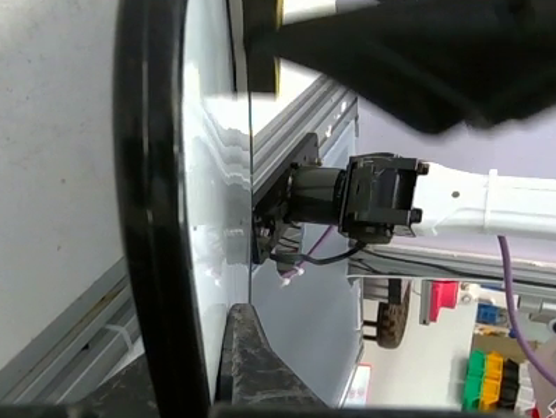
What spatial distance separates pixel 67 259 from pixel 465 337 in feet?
10.107

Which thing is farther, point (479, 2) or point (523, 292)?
point (523, 292)

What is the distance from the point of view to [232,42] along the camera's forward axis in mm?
177

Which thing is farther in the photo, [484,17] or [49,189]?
[49,189]

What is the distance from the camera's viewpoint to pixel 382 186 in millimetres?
543

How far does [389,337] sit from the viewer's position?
2.109 m

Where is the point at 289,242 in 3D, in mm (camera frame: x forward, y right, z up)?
(639, 13, -39)

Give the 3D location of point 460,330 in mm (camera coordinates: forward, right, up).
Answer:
(3114, 1022, -686)

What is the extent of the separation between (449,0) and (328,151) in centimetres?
59.4

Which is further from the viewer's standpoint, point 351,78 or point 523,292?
point 523,292

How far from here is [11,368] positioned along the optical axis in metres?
0.276

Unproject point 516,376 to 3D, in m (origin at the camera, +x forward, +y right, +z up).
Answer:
(2.714, 1.169, -0.826)

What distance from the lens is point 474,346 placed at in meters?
3.056

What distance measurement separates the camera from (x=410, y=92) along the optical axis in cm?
18.9

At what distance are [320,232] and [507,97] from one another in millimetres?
570

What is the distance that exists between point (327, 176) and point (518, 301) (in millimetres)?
472

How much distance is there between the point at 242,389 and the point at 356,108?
816 mm

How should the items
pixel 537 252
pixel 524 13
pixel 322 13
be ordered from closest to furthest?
pixel 524 13, pixel 322 13, pixel 537 252

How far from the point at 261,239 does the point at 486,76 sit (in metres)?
0.404

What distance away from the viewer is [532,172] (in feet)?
2.606

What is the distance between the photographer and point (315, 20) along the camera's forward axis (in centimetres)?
17.4

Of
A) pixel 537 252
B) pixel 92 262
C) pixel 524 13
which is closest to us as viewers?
pixel 524 13

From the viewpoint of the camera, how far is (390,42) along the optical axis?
168 millimetres
